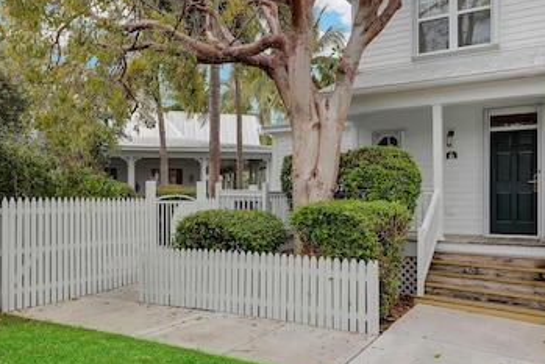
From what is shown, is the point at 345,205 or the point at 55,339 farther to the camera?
the point at 345,205

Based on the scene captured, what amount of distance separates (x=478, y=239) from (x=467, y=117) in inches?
109

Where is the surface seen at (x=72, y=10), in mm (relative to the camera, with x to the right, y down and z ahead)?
(-2776, -2389, 7017)

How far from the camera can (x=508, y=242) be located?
8.66 meters

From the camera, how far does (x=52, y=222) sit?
306 inches

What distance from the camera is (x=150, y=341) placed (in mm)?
5699

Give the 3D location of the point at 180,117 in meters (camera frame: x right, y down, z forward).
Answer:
(-5.26, -3.66, 28.66)

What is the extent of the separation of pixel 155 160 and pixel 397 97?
21063 millimetres

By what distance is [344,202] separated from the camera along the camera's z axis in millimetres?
7226

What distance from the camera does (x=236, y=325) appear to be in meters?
6.38

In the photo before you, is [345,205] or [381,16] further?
[381,16]

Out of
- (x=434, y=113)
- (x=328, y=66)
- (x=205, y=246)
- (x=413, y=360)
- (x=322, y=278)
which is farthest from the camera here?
(x=328, y=66)

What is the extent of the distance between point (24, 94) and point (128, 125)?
60.9ft

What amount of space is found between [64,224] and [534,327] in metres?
7.01

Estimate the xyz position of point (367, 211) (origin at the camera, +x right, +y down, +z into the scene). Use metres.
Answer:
(1.32, 0.41, 6.78)

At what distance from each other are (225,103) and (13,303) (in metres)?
32.3

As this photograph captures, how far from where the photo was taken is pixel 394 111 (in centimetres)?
1099

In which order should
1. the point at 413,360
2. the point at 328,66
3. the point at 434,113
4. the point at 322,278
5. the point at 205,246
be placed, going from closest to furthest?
1. the point at 413,360
2. the point at 322,278
3. the point at 205,246
4. the point at 434,113
5. the point at 328,66

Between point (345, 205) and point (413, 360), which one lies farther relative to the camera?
point (345, 205)

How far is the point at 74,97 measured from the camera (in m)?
7.66

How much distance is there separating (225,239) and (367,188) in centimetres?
286

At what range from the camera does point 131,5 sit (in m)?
8.34

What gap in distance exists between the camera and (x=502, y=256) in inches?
326
